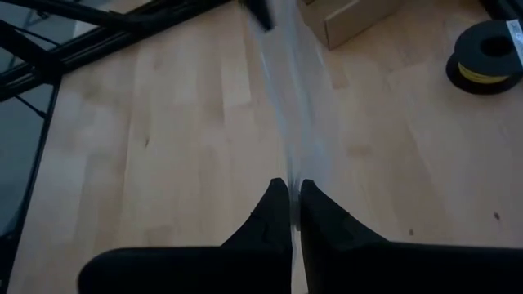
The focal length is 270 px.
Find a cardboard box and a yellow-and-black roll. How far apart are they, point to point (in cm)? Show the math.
Cardboard box: pixel (337, 19), depth: about 31.7 cm
Yellow-and-black roll: pixel (485, 62), depth: about 25.4 cm
Gap across the image: about 14.6 cm
Depth gap = 31.7 - 25.4 = 6.3 cm
Distance = sqrt(gap across the image^2 + depth gap^2) = sqrt(14.6^2 + 6.3^2) = 15.9 cm
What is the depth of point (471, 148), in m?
0.259
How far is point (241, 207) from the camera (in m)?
0.316
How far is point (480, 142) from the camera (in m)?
0.258
